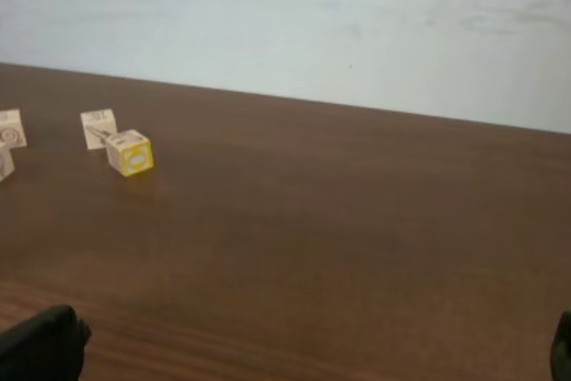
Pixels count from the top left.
The yellow-faced block at (127, 145) — depth?

About 0.45 m.

Looking at the yellow-faced block at (127, 145), how wide is it?

Probably around 0.04 m.

Say the depth of the top block at (3, 122).

Roughly 0.48 m.

